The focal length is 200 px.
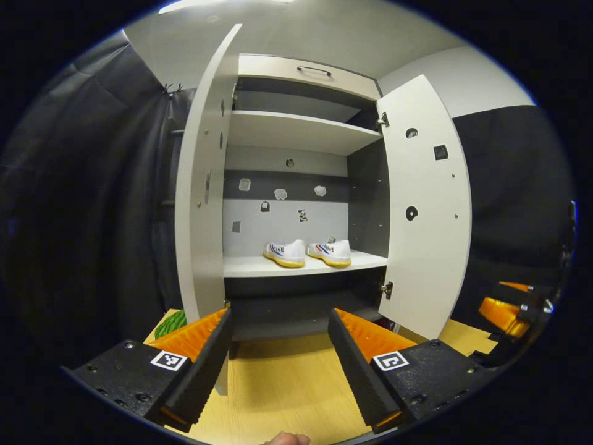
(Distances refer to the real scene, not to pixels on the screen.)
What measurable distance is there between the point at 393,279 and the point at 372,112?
646 millimetres

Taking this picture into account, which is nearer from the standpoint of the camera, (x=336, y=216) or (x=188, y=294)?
(x=188, y=294)

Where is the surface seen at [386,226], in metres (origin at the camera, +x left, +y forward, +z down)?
(-0.286, 0.581, 0.013)

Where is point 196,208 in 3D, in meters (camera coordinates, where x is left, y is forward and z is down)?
(0.103, 0.184, -0.017)

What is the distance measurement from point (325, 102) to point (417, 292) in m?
0.768

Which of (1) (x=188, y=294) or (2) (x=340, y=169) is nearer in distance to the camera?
(1) (x=188, y=294)

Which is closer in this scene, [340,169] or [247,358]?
[247,358]

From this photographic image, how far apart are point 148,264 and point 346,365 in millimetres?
984

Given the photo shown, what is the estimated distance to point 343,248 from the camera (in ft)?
1.604

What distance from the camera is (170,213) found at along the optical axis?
0.820m

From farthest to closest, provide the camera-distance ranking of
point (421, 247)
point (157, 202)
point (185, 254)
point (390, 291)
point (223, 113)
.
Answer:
point (157, 202), point (390, 291), point (421, 247), point (223, 113), point (185, 254)

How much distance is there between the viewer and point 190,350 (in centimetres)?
7.3

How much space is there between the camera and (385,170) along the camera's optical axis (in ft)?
1.875

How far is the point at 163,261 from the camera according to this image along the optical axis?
807 millimetres

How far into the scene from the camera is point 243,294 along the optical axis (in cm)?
66.1

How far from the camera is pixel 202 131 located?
0.176 meters

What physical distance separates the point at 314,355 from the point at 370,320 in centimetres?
21.0

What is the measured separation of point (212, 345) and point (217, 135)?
0.314 m

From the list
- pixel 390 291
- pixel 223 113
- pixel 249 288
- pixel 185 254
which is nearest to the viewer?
pixel 185 254

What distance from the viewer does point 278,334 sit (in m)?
0.432

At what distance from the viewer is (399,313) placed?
46.6cm

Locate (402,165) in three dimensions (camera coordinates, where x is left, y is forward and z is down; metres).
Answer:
(-0.308, 0.489, -0.187)

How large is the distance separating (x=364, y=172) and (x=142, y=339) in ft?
4.171
